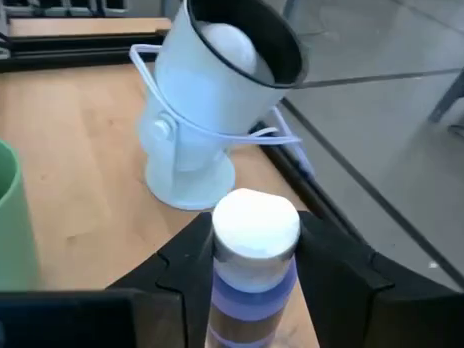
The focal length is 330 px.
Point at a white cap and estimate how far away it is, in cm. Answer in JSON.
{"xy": [255, 216], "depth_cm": 9.9}
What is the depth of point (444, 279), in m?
1.277
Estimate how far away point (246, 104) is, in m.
0.237
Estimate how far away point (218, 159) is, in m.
0.358
